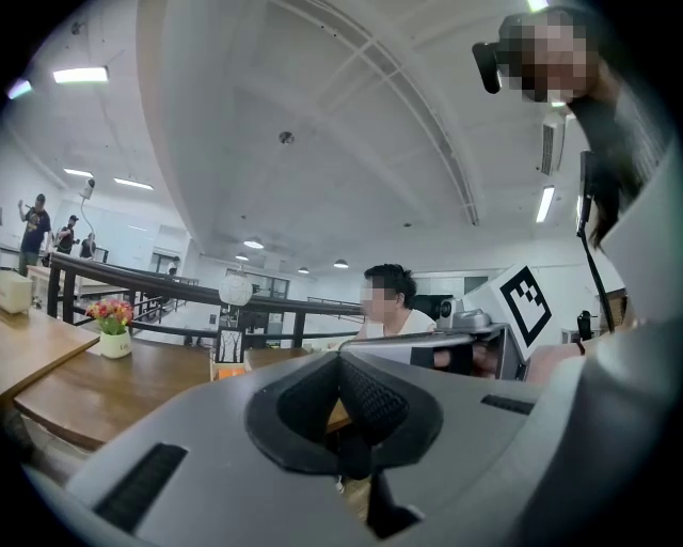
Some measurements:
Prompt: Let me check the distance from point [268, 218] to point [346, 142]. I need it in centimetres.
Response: 295.4

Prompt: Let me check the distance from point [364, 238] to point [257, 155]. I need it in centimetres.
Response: 351.1

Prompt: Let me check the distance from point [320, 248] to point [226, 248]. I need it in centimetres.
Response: 362.0

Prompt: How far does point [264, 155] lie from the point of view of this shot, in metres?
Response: 2.409

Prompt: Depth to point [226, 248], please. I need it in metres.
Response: 5.378

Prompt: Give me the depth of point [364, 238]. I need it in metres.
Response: 4.829

